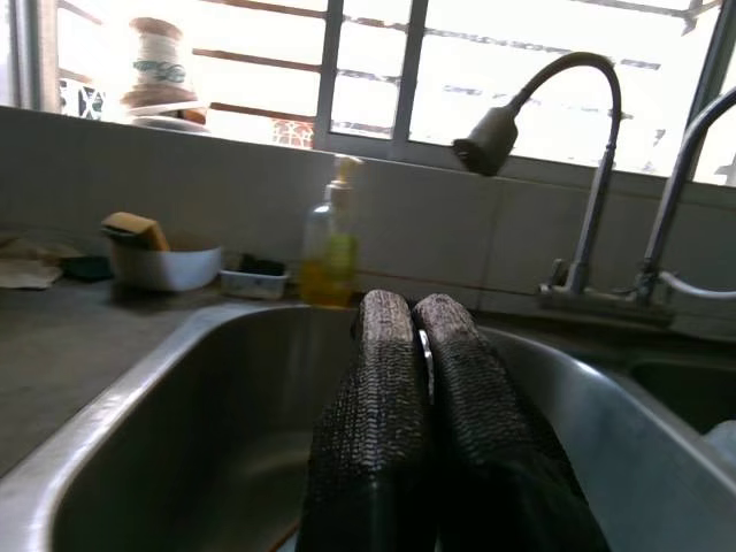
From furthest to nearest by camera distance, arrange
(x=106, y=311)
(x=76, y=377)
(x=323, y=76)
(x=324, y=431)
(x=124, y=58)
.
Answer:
(x=124, y=58), (x=323, y=76), (x=106, y=311), (x=76, y=377), (x=324, y=431)

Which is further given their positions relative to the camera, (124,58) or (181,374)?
(124,58)

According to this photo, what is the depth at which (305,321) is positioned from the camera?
1.933 feet

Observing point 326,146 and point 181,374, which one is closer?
point 181,374

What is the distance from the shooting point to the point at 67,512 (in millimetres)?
241

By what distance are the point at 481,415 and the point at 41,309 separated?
1.747 ft

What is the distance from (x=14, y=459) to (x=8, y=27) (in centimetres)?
67.1

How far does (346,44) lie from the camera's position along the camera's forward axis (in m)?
0.684

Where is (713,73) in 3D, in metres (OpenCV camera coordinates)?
(0.496, -0.284, 0.672)

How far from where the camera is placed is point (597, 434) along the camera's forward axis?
1.616 feet

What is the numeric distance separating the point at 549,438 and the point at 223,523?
1.676 ft

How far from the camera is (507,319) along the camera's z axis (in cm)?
65.3

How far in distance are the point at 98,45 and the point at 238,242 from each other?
1.513 ft

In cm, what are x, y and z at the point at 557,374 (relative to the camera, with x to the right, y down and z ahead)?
(22.2, 12.5, 55.0)

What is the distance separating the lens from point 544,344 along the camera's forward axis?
1.915 ft

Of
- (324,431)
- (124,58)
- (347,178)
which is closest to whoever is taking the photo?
(324,431)

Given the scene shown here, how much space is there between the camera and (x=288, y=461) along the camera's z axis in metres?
0.577

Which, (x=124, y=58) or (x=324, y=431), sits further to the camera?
(x=124, y=58)

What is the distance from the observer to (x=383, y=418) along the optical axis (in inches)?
2.37

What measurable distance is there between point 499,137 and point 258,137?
52.4cm

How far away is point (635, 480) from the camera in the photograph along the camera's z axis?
43.5 centimetres

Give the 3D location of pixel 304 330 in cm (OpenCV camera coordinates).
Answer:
(-8.5, 7.8, 58.9)

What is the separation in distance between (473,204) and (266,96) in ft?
1.342
